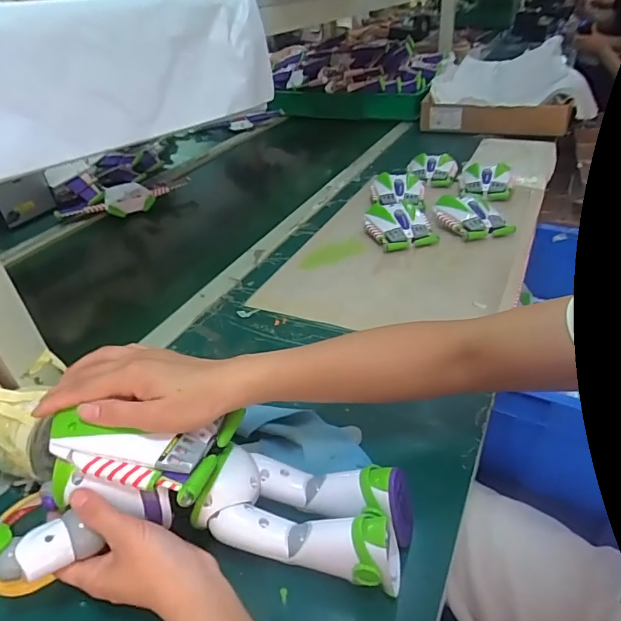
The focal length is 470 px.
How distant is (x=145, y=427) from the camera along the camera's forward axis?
33.0 cm

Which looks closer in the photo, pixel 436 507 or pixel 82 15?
pixel 436 507

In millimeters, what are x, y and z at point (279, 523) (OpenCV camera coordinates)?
(-24, 164, 365)

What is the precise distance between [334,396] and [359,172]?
820mm

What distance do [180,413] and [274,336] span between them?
29.1cm

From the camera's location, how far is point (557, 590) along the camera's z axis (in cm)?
48.6

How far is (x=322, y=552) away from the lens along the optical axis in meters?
0.343

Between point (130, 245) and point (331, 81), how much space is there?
79.6 centimetres

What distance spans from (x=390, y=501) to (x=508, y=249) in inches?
20.96

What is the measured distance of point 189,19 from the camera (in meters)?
0.575

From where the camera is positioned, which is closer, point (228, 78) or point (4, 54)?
point (4, 54)

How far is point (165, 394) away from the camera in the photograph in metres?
0.333

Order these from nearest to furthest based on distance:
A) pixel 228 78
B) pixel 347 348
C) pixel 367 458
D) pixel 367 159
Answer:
pixel 347 348, pixel 367 458, pixel 228 78, pixel 367 159

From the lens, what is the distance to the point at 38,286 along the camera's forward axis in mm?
1358

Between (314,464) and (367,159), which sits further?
(367,159)

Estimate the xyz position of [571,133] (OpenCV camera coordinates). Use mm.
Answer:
(719, -488, 1306)

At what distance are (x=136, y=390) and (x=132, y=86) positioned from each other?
0.358 metres

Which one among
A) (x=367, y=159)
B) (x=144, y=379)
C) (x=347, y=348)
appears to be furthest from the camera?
(x=367, y=159)

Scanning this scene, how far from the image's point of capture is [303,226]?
2.902 ft

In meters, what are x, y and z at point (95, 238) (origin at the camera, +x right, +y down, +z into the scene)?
(-0.612, -0.203, 1.346)

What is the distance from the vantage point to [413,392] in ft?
1.318

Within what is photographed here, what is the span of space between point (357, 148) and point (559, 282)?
0.895 metres

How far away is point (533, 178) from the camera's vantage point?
39.76 inches
